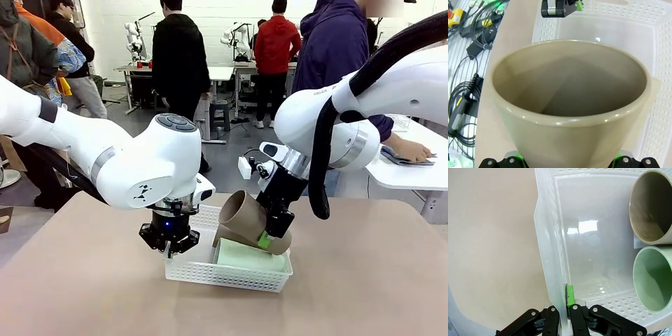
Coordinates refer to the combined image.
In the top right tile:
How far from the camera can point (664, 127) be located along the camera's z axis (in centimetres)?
17.6

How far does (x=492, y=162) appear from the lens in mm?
87

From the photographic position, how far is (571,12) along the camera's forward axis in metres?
0.169

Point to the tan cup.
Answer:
(570, 113)

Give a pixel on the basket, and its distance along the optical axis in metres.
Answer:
[665,50], 0.198 metres

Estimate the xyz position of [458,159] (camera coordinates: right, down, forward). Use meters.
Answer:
(-0.404, 0.283, 0.434)

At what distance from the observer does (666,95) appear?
0.188m

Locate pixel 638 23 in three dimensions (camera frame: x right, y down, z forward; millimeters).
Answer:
(150, -121, 248)

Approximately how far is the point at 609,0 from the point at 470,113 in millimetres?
522

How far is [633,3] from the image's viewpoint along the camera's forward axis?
0.605ft

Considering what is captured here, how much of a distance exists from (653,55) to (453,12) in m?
0.752

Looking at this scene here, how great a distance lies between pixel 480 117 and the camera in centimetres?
30.2

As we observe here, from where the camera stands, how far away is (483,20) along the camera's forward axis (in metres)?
0.491

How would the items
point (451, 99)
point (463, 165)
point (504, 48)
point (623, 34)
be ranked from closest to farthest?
1. point (623, 34)
2. point (504, 48)
3. point (463, 165)
4. point (451, 99)

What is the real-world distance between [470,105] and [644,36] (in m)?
0.551

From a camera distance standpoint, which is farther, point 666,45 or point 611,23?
point 611,23

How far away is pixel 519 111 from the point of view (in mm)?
56

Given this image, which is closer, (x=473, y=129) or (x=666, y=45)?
(x=666, y=45)

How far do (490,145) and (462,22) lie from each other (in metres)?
0.512
